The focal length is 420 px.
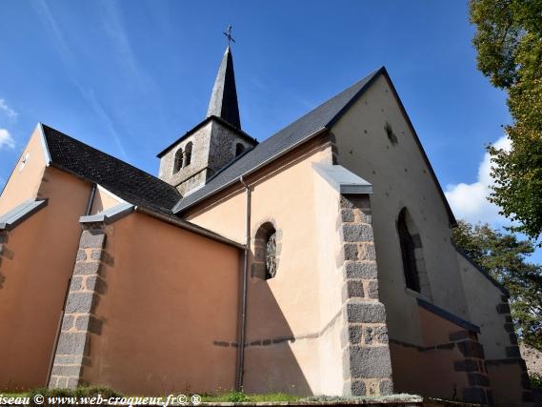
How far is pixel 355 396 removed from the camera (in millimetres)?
4753

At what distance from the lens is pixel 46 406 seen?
182 inches

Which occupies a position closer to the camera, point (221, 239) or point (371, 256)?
point (371, 256)

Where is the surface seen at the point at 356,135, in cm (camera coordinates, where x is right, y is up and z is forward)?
(204, 161, 993)

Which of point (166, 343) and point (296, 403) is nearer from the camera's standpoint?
point (296, 403)

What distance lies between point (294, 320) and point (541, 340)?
13.9 m

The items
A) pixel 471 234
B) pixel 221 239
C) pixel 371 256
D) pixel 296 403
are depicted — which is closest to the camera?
pixel 296 403

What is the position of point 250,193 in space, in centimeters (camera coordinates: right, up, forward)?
(-51, 27, 1050)

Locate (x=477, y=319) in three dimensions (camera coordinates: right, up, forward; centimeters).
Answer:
(542, -305, 1099)

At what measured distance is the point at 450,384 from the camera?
7989 millimetres

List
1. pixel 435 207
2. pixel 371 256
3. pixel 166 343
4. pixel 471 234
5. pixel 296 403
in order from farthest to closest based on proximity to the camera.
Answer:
1. pixel 471 234
2. pixel 435 207
3. pixel 166 343
4. pixel 371 256
5. pixel 296 403

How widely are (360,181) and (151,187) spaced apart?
975 cm

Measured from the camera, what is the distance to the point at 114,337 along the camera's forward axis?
22.5ft

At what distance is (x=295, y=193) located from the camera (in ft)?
30.3

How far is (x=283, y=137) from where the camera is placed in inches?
490

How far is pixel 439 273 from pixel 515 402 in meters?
3.16

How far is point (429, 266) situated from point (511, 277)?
16.5m

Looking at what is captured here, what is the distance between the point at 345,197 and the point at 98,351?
4.56m

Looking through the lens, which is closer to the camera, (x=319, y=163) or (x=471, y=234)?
(x=319, y=163)

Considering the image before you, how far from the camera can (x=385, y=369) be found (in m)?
5.32

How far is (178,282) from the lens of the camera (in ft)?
27.5

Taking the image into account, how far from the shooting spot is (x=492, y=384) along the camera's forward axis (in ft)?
32.2

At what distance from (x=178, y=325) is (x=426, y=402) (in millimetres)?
4821
